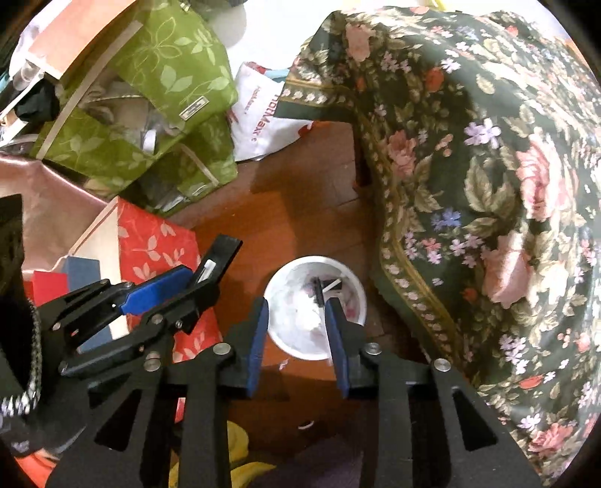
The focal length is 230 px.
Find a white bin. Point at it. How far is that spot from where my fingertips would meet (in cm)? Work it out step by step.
Where the fingertips would meet: pixel (295, 312), depth ≈ 12.9 cm
White bin: pixel (309, 308), depth ≈ 55.8 cm
Ahead = object depth − fingertip depth = 55.8 − 12.9 = 42.9 cm
Right of the fingertips ≈ 4.0 cm
Down from the fingertips ≈ 11.3 cm
Straight-line distance = √(ahead² + right² + down²) = √(42.9² + 4.0² + 11.3²) = 44.5 cm
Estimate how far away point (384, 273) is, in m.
0.232
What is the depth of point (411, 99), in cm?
15.3
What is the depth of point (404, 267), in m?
0.205
